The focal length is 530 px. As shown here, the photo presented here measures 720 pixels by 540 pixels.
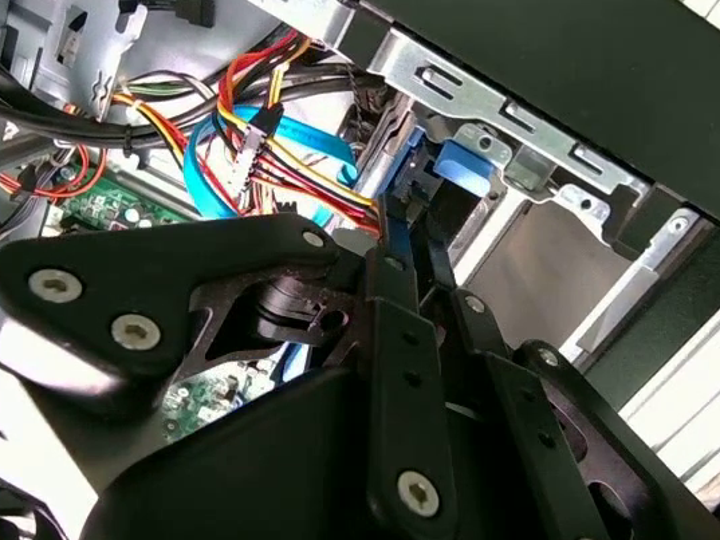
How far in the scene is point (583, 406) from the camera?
0.106 m

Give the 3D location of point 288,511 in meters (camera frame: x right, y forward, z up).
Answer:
(-0.009, 0.064, -0.029)

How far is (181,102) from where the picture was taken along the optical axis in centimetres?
29.0

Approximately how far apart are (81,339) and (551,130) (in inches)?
4.70

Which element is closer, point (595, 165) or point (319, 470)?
point (319, 470)

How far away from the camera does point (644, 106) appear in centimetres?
12.9

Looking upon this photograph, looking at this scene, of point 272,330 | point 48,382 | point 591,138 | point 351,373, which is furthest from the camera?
point 591,138

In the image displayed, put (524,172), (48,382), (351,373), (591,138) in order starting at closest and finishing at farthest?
(48,382)
(351,373)
(591,138)
(524,172)

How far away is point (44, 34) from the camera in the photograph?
0.277 metres

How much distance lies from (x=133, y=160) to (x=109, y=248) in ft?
0.816

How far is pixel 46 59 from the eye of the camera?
238 millimetres

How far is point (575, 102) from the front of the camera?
0.129 m

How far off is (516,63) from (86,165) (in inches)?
9.72

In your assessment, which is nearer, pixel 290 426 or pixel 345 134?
pixel 290 426

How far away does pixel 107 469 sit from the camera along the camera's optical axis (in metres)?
0.064

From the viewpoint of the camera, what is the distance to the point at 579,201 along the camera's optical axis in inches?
6.12

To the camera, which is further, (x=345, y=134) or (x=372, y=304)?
(x=345, y=134)

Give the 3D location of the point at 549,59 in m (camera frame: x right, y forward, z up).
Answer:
(0.045, 0.126, 0.050)

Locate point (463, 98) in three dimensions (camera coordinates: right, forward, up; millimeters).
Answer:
(26, 135, 44)

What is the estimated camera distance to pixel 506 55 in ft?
0.413

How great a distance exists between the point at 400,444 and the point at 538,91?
9.7 centimetres

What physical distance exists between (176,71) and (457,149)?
20.3 centimetres

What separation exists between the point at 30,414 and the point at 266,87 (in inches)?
7.47
